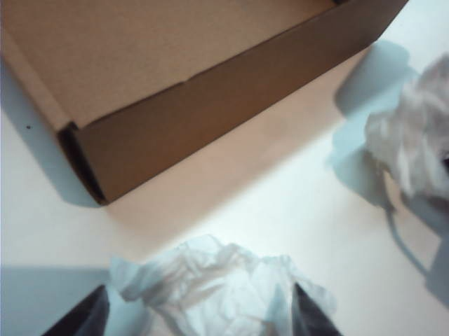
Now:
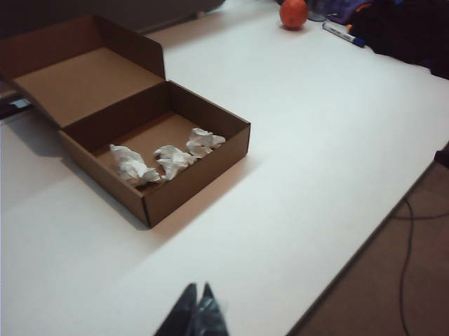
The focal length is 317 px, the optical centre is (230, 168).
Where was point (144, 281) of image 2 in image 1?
out of view
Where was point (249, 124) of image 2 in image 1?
out of view
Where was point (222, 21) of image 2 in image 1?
out of view
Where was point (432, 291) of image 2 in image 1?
out of view
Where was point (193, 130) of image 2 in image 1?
out of view
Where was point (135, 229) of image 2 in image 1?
[60, 199]
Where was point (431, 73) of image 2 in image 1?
out of view
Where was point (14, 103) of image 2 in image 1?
out of view
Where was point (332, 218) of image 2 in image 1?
out of view
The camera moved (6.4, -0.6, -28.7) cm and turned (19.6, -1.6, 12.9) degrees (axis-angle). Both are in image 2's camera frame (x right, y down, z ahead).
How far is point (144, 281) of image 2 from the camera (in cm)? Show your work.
Same point in image 1: out of view, so can't triangulate
Depth by eye ≈ 36.3 cm
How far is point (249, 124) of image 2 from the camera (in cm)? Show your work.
Same point in image 1: out of view, so can't triangulate
Depth by eye ≈ 47.9 cm
